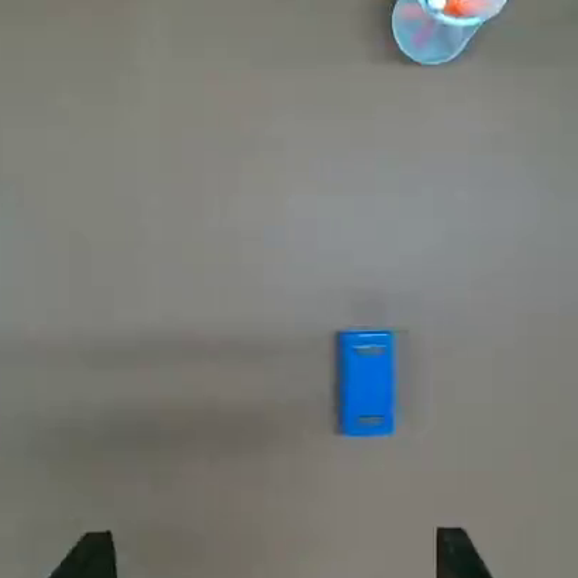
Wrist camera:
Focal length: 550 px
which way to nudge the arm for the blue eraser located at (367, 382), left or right Hmm, right.
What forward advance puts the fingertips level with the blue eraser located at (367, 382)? Approx. 15.8 in.
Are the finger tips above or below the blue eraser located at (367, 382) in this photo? The finger tips appear below the blue eraser located at (367, 382) in the photo.
